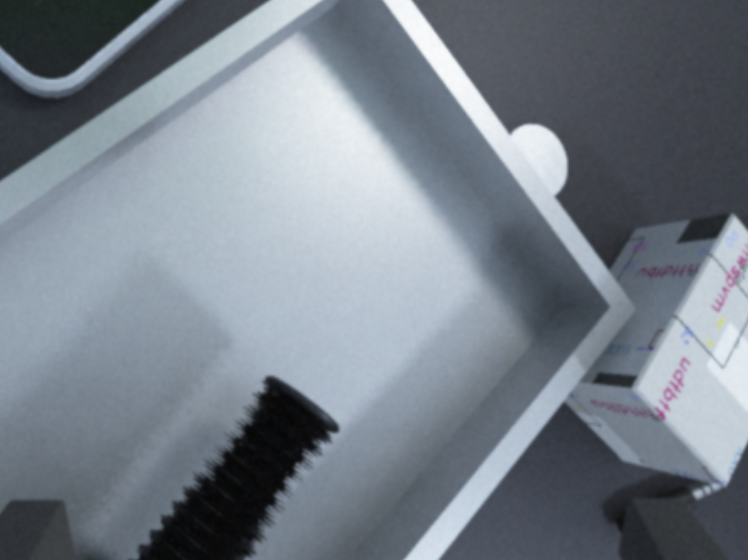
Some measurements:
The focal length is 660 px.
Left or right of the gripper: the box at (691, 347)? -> right
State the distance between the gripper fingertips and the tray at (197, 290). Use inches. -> 3.1
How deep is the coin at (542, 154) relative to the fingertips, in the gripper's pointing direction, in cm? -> 12.6
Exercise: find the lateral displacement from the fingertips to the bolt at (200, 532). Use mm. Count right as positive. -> -28
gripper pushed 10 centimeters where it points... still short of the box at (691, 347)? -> no
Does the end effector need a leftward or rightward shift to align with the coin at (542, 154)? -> right
